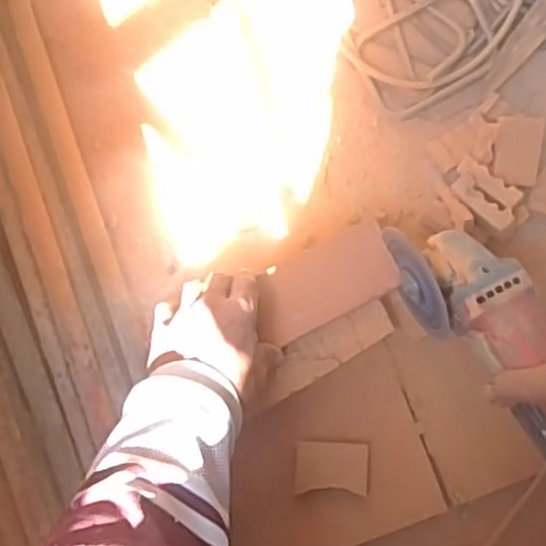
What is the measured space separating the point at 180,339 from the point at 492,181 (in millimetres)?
322

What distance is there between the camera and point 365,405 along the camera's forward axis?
62.0 centimetres

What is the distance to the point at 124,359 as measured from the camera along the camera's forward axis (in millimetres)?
612

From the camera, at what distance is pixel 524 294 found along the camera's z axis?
0.518 metres

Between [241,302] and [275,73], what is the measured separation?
28.2 centimetres

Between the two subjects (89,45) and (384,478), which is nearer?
(384,478)

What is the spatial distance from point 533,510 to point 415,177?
324 millimetres

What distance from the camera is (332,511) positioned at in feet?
1.970

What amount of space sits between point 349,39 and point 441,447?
390 mm

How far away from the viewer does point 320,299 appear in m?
0.576

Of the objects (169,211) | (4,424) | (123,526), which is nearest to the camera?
(123,526)

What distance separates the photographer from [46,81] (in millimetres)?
677

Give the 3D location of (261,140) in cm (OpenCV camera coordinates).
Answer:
(-0.9, -12.7, 68.0)

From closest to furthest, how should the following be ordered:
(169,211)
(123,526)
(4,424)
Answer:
(123,526)
(4,424)
(169,211)

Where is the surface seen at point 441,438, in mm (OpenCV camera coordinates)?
(151, 148, 604)

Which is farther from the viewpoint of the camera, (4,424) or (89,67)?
(89,67)

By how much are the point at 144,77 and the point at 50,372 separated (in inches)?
11.70

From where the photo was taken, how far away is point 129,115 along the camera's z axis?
68.6 centimetres

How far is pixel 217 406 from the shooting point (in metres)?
0.444

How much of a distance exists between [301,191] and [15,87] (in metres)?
0.276

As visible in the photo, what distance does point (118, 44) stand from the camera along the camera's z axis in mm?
703

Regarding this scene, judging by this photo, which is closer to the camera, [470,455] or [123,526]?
[123,526]

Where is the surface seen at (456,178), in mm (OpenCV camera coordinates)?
(169, -86, 627)
